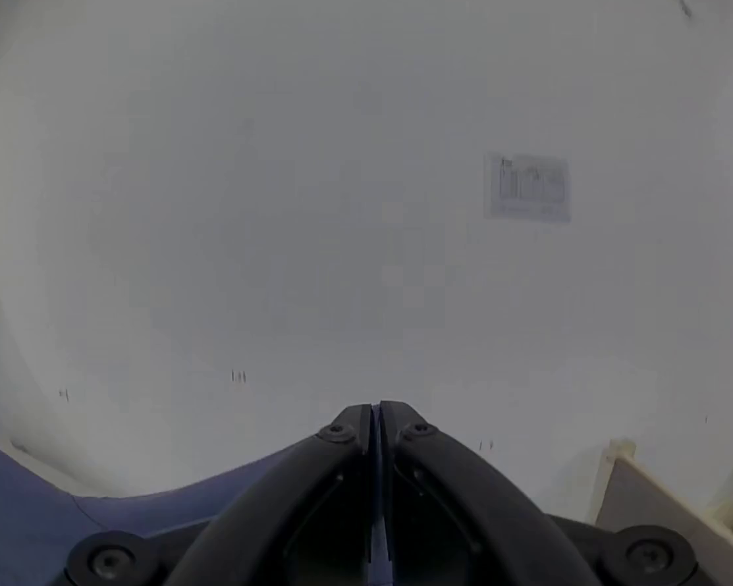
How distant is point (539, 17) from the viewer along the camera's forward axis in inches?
30.98

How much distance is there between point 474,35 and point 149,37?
101.4 centimetres

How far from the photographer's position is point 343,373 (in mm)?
860

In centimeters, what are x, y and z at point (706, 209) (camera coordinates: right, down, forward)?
(99.2, -20.9, 76.7)

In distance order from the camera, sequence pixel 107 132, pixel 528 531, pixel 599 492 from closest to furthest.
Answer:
pixel 528 531 < pixel 599 492 < pixel 107 132

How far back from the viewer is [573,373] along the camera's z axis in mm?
819

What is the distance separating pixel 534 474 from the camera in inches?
32.82

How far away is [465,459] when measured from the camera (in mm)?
77

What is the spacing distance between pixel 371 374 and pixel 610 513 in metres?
0.682

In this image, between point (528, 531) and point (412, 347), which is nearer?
point (528, 531)

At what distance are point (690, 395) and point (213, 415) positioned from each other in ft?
4.323

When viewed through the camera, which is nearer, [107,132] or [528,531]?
[528,531]

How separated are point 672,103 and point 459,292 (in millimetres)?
889

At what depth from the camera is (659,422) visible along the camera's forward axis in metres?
0.801

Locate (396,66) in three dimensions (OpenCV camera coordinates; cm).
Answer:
(7.2, -57.0, 82.7)

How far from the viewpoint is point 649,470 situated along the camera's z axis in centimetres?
80.5

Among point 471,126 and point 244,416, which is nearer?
point 471,126

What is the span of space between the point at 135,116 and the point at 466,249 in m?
1.009

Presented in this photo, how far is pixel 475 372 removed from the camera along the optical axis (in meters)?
0.838

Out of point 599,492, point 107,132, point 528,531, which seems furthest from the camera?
point 107,132

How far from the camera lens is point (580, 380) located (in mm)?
817

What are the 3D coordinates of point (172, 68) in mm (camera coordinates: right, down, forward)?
(-587, -643, 875)

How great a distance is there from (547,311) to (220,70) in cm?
106.7
